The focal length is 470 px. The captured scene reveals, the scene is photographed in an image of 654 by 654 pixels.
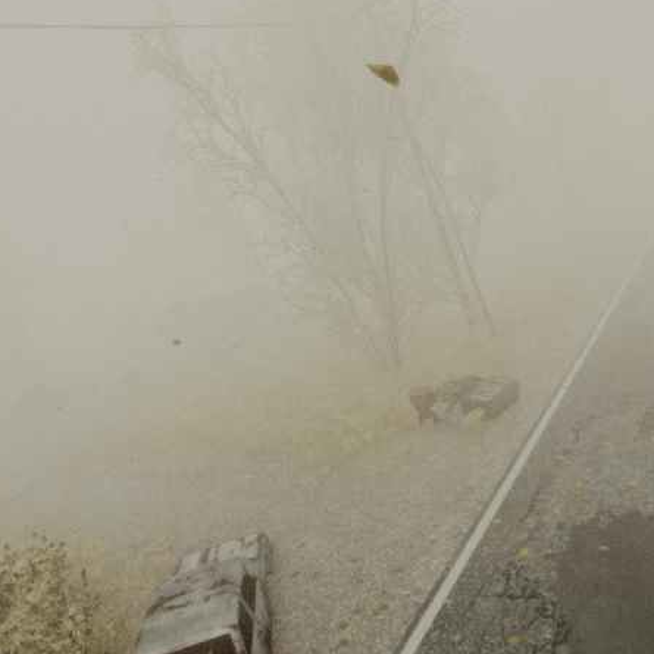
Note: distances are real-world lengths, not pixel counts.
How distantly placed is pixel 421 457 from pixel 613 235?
895 inches

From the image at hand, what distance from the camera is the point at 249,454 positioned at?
13.6 meters

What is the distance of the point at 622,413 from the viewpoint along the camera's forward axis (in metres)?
9.36

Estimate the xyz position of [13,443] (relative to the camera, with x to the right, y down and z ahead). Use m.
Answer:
(-14.11, 5.22, 21.82)

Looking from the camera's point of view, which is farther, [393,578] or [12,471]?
[12,471]

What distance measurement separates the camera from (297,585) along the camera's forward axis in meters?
7.96

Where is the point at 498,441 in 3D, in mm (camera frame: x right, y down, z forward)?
(3734, 2474, 10160)

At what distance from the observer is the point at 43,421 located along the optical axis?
24231 mm

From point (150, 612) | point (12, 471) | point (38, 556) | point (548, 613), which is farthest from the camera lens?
point (12, 471)

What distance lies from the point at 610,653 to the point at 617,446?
4.18m

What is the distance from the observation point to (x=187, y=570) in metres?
8.07

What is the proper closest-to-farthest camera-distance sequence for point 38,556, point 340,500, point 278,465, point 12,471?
point 38,556 < point 340,500 < point 278,465 < point 12,471

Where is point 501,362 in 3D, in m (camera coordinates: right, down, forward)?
(5.12, 1.02, 13.63)

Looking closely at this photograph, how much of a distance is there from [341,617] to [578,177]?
2842 cm

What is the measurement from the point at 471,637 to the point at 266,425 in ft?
29.1

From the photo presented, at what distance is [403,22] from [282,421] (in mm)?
20533

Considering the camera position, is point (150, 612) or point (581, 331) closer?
point (150, 612)

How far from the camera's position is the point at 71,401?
26.5m

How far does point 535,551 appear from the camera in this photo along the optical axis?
6837 mm

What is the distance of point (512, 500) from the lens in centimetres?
806

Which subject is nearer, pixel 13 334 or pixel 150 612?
pixel 150 612

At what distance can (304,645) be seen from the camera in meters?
6.81

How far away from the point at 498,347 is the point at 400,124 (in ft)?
28.5
